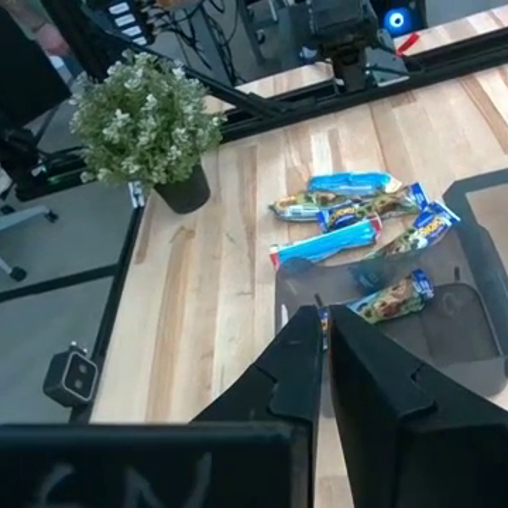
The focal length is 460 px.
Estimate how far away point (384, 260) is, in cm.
48.7
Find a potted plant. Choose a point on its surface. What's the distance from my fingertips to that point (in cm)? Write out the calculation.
Where the fingertips would meet: at (332, 328), depth ≈ 10.9 cm
Potted plant: at (144, 127), depth ≈ 53.2 cm
Forward = object depth - fingertip depth = 53.2 - 10.9 = 42.3 cm
Right of the fingertips ≈ -17.6 cm
Down from the fingertips ≈ -16.0 cm
Straight-line distance = √(forward² + right² + down²) = √(42.3² + (-17.6)² + (-16.0)²) = 48.5 cm
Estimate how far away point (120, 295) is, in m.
0.603
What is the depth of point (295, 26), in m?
2.682
